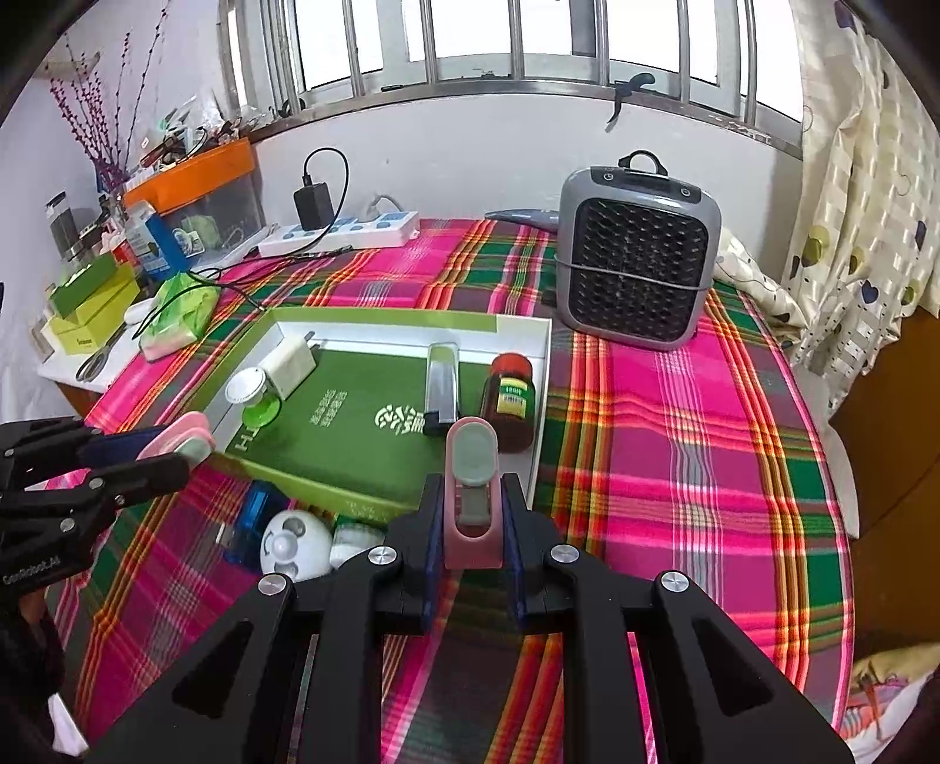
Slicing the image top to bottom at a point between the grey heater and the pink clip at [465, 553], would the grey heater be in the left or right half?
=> right
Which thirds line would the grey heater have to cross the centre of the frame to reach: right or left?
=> left
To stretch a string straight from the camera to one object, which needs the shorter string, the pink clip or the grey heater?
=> the pink clip
